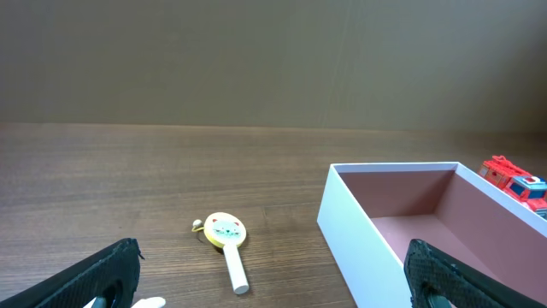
Operator: Going by depth from the camera, is pixel (361, 195) the nearer one relative to pixel (125, 56)?
Robot: Yes.
Operator: Going by depth from the camera, is pixel (42, 115) the nearer one relative to pixel (464, 43)?
Robot: Yes.
Operator: Going by depth from the camera, is pixel (423, 50) the nearer one relative to pixel (140, 293)?
Robot: No.
Operator: I want to know how far pixel (42, 115) is from pixel (423, 50). No need to be exact.
Robot: 794 millimetres.
Operator: What depth does the camera see pixel (444, 157) at? No need to be exact.
Robot: 591 millimetres.
Operator: need distance pixel (464, 43) to pixel (140, 293)
No need to be exact.
Robot: 761 millimetres.
Operator: distance from pixel (125, 56) to pixel (361, 195)? No need to be exact.
Robot: 473 millimetres.
